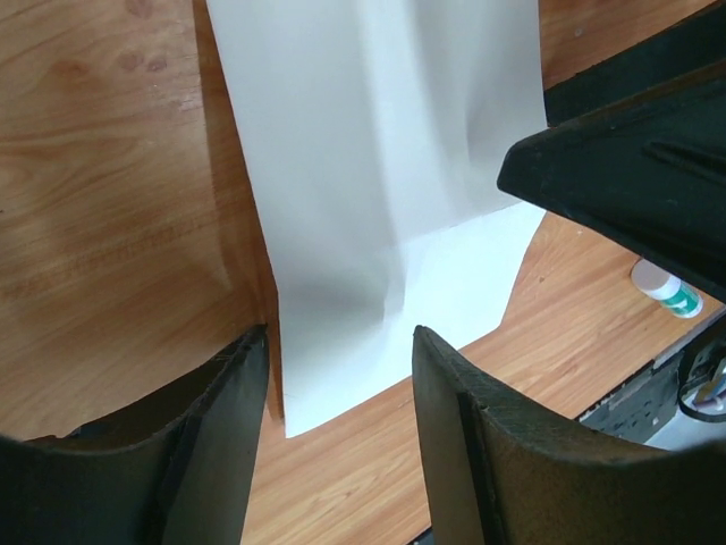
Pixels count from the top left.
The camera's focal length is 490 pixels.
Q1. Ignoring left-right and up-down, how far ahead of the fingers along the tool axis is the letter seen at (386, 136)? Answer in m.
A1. Close to 0.041 metres.

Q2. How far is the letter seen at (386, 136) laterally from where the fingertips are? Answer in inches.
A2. 0.6 inches right, approximately.

